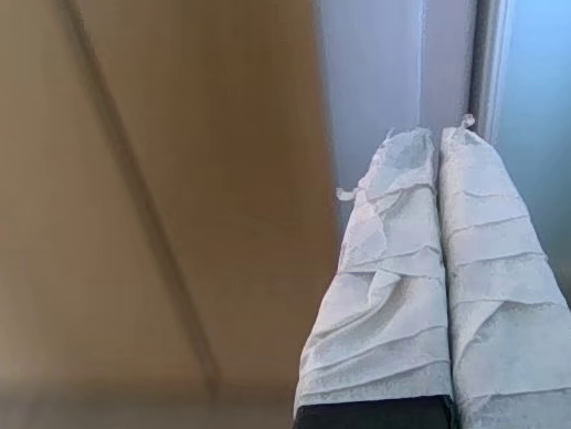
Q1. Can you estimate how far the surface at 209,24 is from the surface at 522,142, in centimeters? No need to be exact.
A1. Best guess: 37 centimeters.

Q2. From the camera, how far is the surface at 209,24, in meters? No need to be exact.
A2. Estimated at 0.45 meters.

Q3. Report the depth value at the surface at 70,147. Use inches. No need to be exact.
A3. Depth: 21 inches.

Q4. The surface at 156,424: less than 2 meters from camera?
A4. yep

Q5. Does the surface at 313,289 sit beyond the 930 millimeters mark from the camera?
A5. nope

